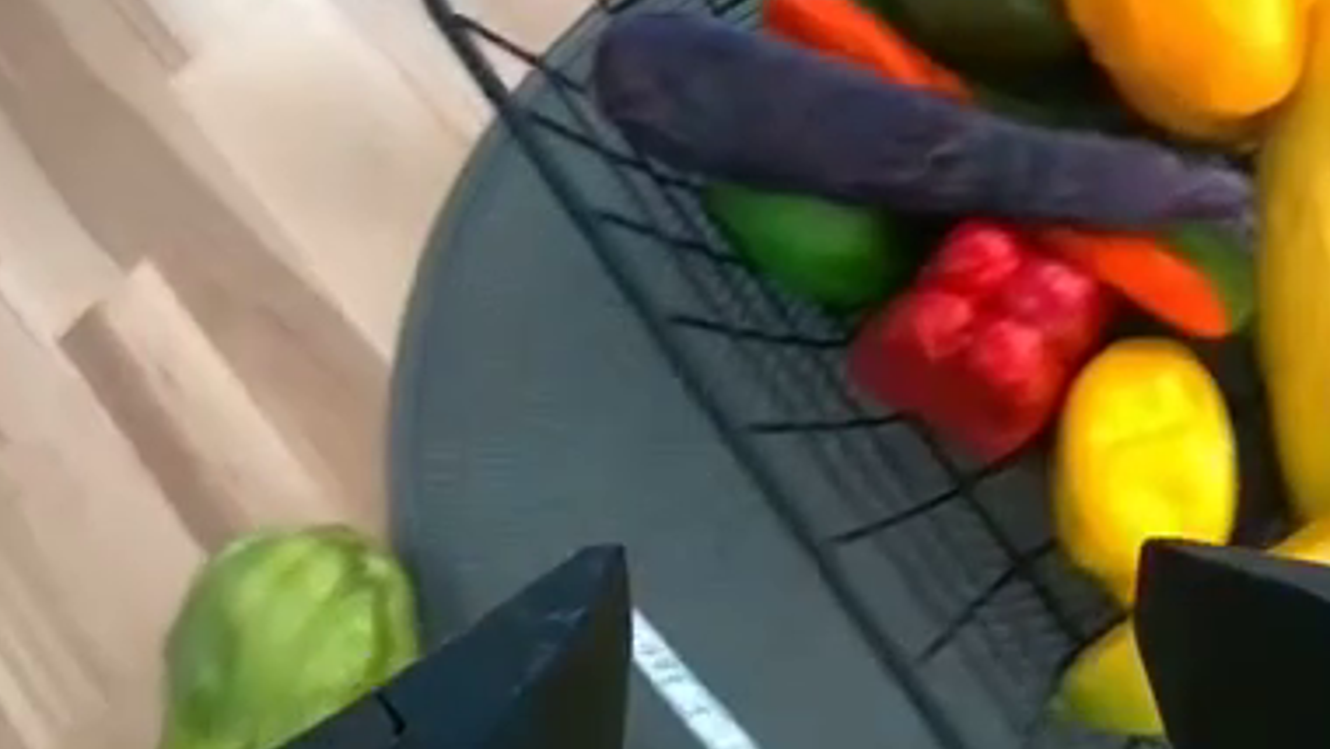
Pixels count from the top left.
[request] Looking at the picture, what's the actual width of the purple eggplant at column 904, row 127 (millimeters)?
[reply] 30 millimeters
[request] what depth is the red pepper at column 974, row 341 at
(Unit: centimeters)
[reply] 27.8 centimeters
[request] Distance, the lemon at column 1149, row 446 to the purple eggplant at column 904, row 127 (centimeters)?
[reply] 10.3 centimeters
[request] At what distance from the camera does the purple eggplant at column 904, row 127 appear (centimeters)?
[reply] 26.8 centimeters
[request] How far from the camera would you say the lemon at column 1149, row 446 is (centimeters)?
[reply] 29.2 centimeters
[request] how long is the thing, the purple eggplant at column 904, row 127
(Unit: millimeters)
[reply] 145 millimeters
